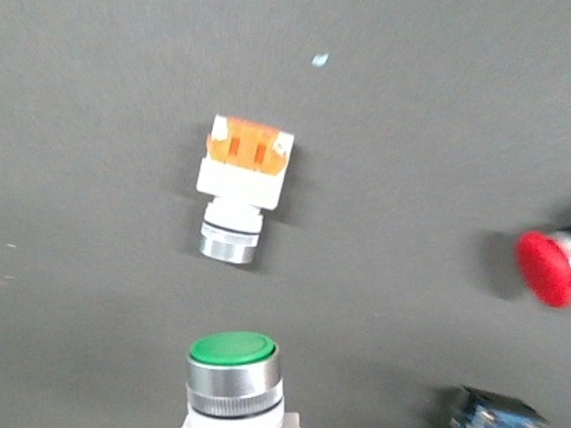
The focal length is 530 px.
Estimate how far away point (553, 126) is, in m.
0.253
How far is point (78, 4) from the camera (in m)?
0.251
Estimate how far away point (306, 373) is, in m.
0.286
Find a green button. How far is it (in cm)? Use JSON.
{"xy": [242, 347], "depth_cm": 15.4}
